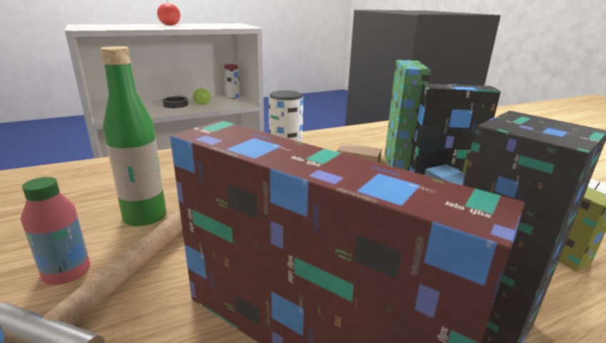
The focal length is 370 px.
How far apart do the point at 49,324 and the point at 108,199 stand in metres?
0.28

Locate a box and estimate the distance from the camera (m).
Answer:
(335, 242), 0.247 m

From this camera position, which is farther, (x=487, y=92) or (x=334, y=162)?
(x=487, y=92)

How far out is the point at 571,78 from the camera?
2.28 metres

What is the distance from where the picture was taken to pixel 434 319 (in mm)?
223

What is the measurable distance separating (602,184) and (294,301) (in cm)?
61.8

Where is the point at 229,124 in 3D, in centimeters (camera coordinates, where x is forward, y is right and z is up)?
(34.5, -6.8, 4.3)

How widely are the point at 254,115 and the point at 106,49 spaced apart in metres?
1.10

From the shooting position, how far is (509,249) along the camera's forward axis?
0.18 metres

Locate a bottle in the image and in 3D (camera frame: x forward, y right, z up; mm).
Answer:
(53, 232), at (383, -256, -63)

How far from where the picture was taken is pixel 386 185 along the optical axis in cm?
24.0

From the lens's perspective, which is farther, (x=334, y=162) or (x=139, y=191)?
(x=139, y=191)

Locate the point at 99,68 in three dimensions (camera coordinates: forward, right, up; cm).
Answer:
(136.1, -74.3, 37.5)

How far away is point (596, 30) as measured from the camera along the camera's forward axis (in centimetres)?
212.2

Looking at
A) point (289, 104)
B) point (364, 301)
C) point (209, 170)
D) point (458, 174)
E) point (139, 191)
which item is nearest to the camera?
point (364, 301)

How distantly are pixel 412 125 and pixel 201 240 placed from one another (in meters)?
0.43

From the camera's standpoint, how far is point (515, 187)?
0.28 meters

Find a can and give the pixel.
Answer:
(286, 114)

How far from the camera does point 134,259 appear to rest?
0.42 m

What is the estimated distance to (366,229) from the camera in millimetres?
229
